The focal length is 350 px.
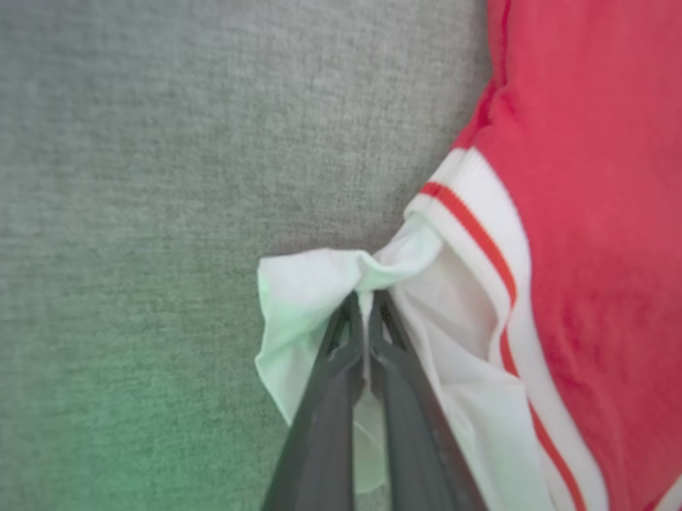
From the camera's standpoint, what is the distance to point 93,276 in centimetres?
8.0

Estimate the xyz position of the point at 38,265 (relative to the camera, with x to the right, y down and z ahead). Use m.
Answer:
(-0.065, 0.002, 0.077)

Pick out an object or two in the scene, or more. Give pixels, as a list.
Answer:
- white sleeve (312,284)

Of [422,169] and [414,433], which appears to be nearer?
[414,433]

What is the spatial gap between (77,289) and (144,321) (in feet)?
0.051

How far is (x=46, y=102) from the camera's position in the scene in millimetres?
72

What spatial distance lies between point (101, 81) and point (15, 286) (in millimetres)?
48

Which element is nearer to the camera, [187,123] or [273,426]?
[187,123]

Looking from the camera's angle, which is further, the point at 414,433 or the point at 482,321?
the point at 482,321

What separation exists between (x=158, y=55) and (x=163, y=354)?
0.067m

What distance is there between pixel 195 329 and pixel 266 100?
0.057 m

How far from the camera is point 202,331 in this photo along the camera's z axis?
87 millimetres

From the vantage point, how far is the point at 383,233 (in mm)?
101

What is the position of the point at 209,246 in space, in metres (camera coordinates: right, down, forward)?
(-0.031, -0.002, 0.084)

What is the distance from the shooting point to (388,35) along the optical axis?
0.086 m

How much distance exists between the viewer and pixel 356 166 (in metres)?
0.092

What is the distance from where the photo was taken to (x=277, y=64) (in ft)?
0.258

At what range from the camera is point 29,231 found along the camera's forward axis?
7.6 cm
